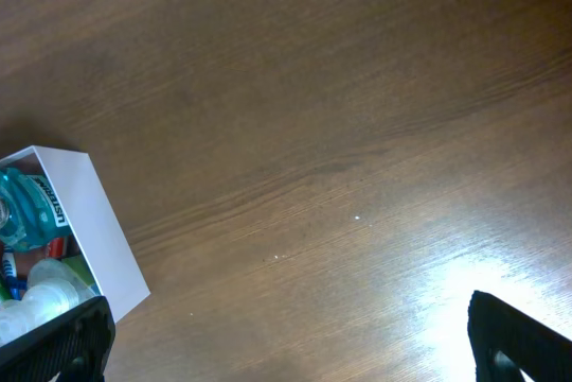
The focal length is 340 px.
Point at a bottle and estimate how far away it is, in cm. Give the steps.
Location: (11, 208)
Edge pixels: (6, 169), (6, 243)
Size in the image = 243 - 169 = 74 px
True size ≈ 6.5 cm
Depth = focal length × true size / size in the image = 340 × 6.5 / 74 = 29.9 cm
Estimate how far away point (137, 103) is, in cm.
42.0
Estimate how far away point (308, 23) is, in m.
0.414
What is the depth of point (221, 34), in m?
0.416
